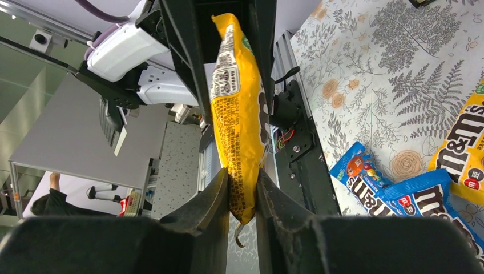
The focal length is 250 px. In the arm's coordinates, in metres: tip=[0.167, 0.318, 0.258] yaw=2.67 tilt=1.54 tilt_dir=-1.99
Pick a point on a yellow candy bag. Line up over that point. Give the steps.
Yellow candy bag: at (237, 95)
Going straight down, the gripper lands at: (446, 231)
Offset right in the picture ≈ 0.032 m (measured in the arm's xy plane; from this camera angle, the point appears left of the landing spot)
Offset up in the picture ≈ 0.023 m
Picture right, in the arm's axes = (cos(yaw), sin(yaw)) = (cos(2.67), sin(2.67)) = (-0.891, 0.454)
Picture up, in the arm's axes = (-sin(yaw), cos(yaw)) = (-0.454, -0.891)
Move = offset right · picture right + offset up · picture up = 0.032 · (-0.891, 0.454) + 0.023 · (-0.454, -0.891) = (-0.039, -0.006) m
New position = tip + move = (0.167, 0.318) + (-0.039, -0.006) = (0.128, 0.312) m
Distance to move = √((-0.039)² + (-0.006)²) = 0.039 m
Lined up already (within 0.02 m)? 0.039 ≥ 0.02, so no
